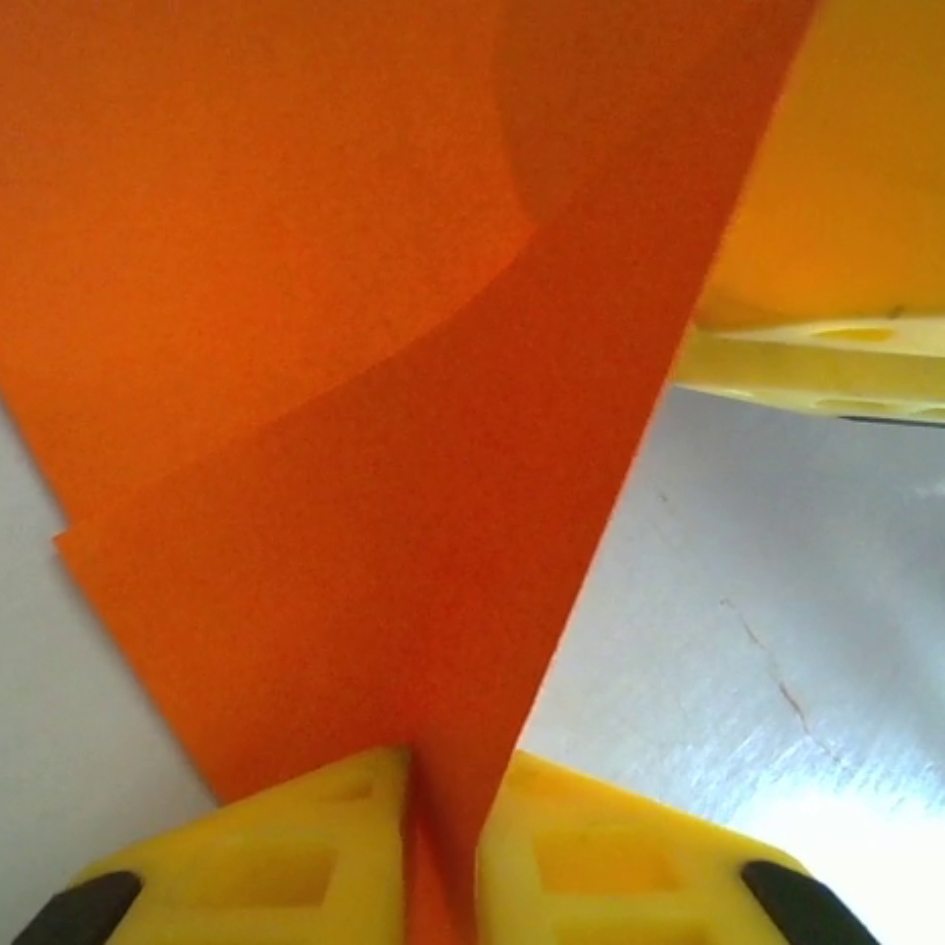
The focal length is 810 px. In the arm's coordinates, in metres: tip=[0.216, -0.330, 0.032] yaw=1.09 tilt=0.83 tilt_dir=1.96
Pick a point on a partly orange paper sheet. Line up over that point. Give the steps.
Partly orange paper sheet: at (174, 241)
Where the gripper would land: (368, 763)
Gap right in the picture ≈ -0.030 m
Gap up in the picture ≈ 0.063 m
Picture right, in the arm's axes = (cos(yaw), sin(yaw)) = (cos(1.09), sin(1.09)) = (0.462, 0.887)
Picture up, in the arm's axes = (-sin(yaw), cos(yaw)) = (-0.887, 0.462)
Move = gap right × picture right + gap up × picture up = -0.030 × (0.462, 0.887) + 0.063 × (-0.887, 0.462) = (-0.070, 0.002) m
Target = tip + move = (0.216, -0.330) + (-0.070, 0.002) = (0.146, -0.328) m
Length of the move = √((-0.070)² + 0.002²) = 0.070 m
Lined up to begin with (within 0.02 m)? 0.070 ≥ 0.02, so no
